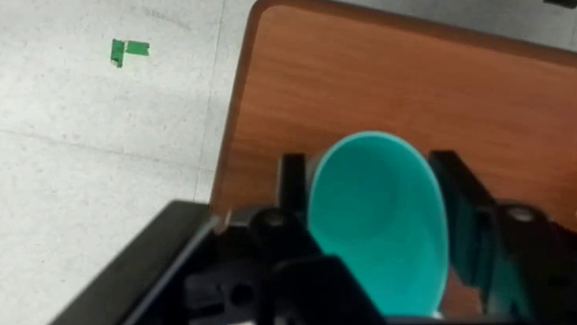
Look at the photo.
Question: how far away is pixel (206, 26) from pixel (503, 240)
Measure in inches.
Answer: Close to 38.1 in.

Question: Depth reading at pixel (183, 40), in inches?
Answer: I'd say 41.0 in.

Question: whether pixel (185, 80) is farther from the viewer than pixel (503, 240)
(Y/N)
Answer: Y

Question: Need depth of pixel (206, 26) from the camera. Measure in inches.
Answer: Approximately 40.6 in.

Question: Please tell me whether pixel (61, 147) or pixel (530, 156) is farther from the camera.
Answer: Looks like pixel (61, 147).

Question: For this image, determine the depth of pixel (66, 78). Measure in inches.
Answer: 42.2 in from the camera.

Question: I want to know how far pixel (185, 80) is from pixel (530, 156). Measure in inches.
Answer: Straight line: 32.6 in.

